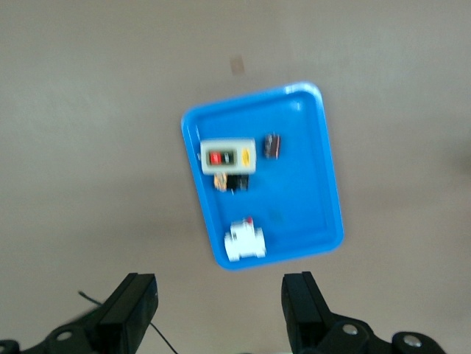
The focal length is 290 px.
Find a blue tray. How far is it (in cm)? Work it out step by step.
Location: (294, 147)
Edges: (247, 95), (286, 260)
Size in pixels = √((286 - 247)² + (260 - 95)²) = 170 px
Physical size ≈ 33.1 cm
Distance = focal length · physical size / size in pixels = 290 · 33.1 / 170 = 56.5 cm
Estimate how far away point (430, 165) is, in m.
0.56
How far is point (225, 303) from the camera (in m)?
0.64
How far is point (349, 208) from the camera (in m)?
0.58
